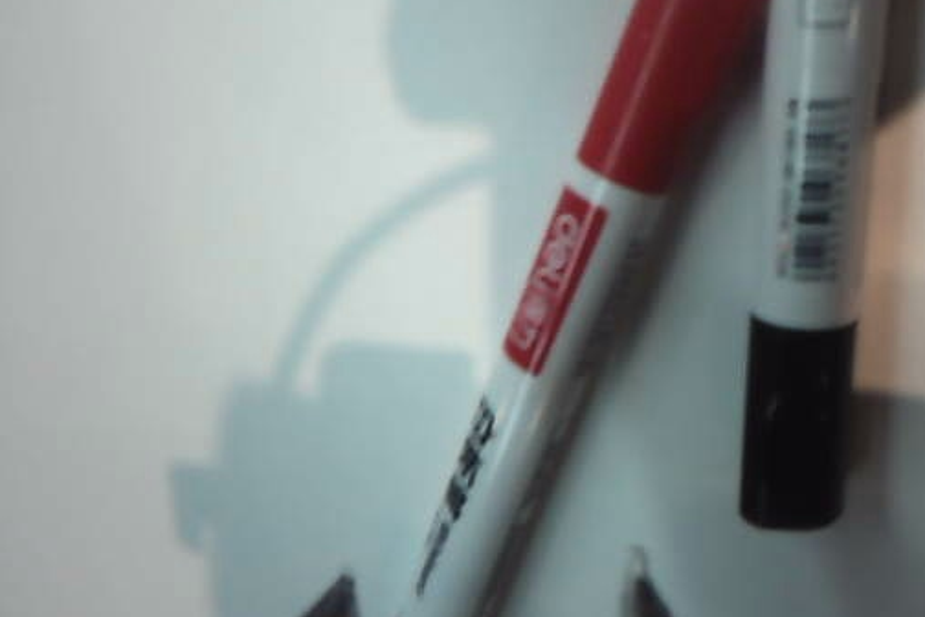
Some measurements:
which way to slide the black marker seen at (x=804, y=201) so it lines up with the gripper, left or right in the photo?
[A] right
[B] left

B

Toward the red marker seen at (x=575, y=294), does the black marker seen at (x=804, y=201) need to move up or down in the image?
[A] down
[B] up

A

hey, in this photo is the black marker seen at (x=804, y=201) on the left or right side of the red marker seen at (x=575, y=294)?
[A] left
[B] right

B

